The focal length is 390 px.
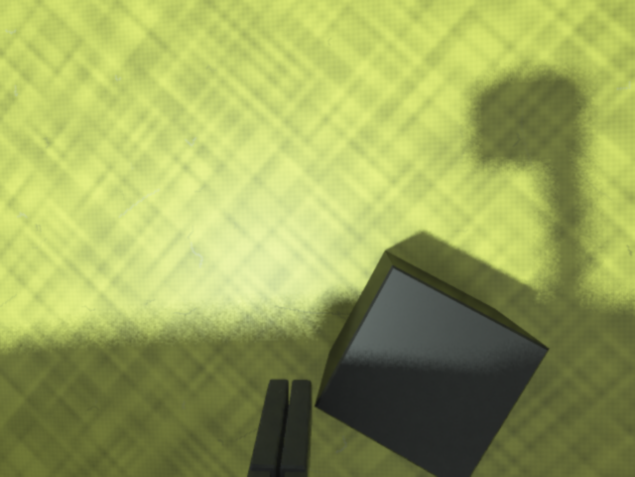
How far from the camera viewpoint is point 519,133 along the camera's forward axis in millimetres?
158

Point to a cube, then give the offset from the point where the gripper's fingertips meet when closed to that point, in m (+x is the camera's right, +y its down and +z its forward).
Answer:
[427,369], offset (0.042, -0.016, -0.014)

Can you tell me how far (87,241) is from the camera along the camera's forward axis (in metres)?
0.18

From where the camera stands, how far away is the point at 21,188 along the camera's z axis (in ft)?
0.61

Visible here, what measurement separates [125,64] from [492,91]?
0.519 feet

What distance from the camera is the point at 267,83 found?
6.65 inches

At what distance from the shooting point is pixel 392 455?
172 millimetres

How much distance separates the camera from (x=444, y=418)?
11.8cm

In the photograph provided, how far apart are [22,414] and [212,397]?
0.324 feet

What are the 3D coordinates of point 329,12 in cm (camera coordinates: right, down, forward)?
(0.5, -9.4, 16.4)

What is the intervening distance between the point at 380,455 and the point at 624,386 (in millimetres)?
103

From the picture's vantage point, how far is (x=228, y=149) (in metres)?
0.17

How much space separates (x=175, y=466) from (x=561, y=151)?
21.8 cm

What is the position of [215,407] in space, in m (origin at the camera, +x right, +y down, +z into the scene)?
(-0.047, 0.077, 0.181)

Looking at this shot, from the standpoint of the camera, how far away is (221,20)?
17.0 centimetres

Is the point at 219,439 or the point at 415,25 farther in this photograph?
the point at 219,439

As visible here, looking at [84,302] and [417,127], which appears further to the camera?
[84,302]
